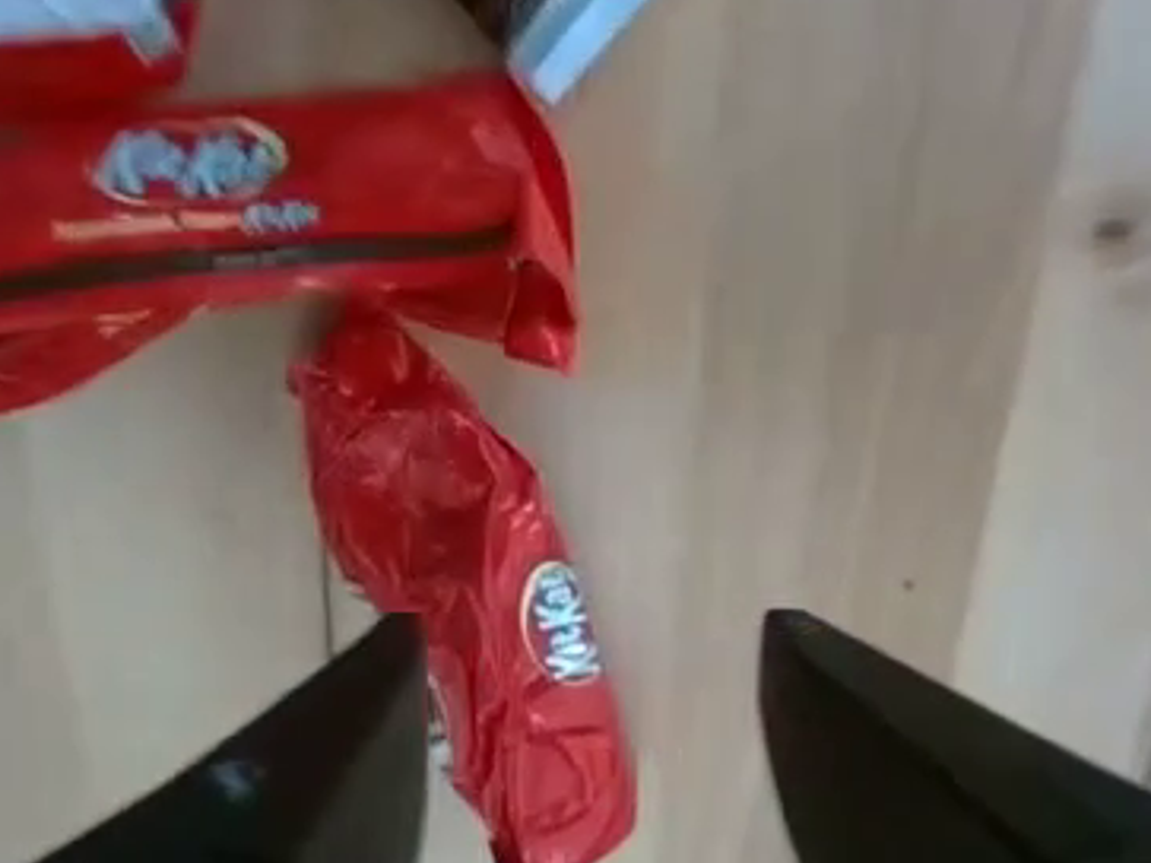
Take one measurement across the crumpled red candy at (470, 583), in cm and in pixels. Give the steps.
True span ~ 7.8 cm
Endpoints: (331, 320), (611, 850)
Span in pixels = sqrt((611 - 331)**2 + (850 - 320)**2) = 599 px
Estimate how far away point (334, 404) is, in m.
0.122
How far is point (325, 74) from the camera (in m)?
0.120
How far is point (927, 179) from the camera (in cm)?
12.8
